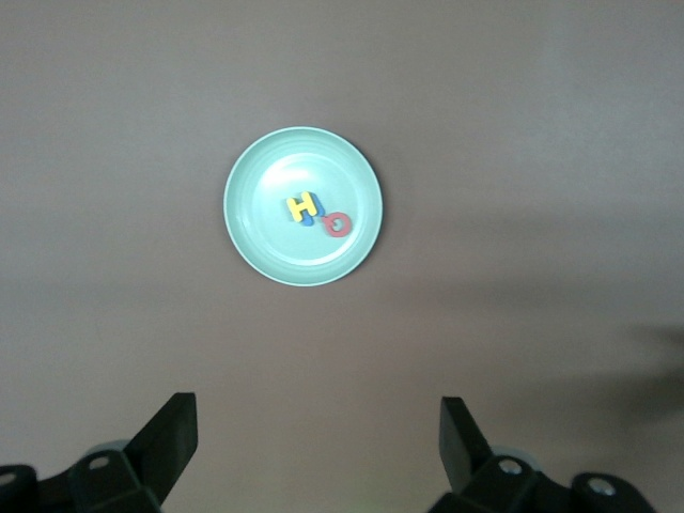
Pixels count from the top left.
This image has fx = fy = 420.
Of the two, the point at (292,456) and the point at (649,142), which one is farther back?
=> point at (292,456)
Which is closer: the point at (92,428), the point at (30,33)?
=> point at (30,33)
If I'm looking through this camera, how far away is the point at (264,126) (cm)?
=> 52.5
Is the point at (348,472) less than 30 centimetres from the camera? (Y/N)
=> N
From the viewpoint of this shot, is the point at (17,282) under 30 centimetres away? (Y/N)
=> N
Length of the straight line joining the point at (292,456) and the point at (264,126) (cm)?
=> 47.6
